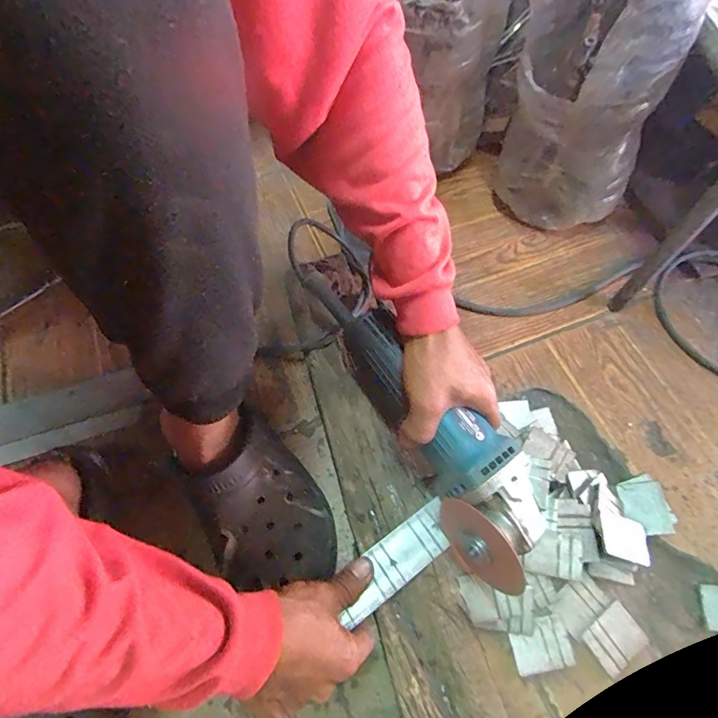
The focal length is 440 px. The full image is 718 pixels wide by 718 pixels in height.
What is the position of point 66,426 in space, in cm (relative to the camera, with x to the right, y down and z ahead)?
(-31.4, 7.3, 47.7)

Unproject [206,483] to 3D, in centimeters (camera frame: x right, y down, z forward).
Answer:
(-13.2, 10.7, 38.2)

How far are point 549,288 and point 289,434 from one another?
0.384 m

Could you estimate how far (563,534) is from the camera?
1.351ft

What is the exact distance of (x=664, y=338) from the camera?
54.9 cm

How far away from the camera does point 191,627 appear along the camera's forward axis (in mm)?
251

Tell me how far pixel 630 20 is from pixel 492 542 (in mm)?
464

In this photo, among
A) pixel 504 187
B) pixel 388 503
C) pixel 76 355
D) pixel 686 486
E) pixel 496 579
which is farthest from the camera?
pixel 504 187

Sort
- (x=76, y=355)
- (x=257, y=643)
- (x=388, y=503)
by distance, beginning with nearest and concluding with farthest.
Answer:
1. (x=257, y=643)
2. (x=388, y=503)
3. (x=76, y=355)

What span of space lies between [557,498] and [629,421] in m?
0.141

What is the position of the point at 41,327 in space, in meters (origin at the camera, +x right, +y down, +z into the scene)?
(-0.369, -0.037, 0.516)

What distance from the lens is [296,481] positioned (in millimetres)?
417

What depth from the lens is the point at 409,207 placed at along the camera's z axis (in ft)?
1.067

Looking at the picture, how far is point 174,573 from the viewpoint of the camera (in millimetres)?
283

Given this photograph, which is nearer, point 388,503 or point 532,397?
point 388,503

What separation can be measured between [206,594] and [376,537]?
170 millimetres

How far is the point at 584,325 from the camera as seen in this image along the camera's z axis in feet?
1.830

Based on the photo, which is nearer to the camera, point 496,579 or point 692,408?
point 496,579

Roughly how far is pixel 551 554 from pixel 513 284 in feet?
1.091

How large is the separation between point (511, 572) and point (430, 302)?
0.211m

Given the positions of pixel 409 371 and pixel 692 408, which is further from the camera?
pixel 692 408

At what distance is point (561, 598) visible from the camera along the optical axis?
40.6cm

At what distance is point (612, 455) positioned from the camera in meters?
0.480
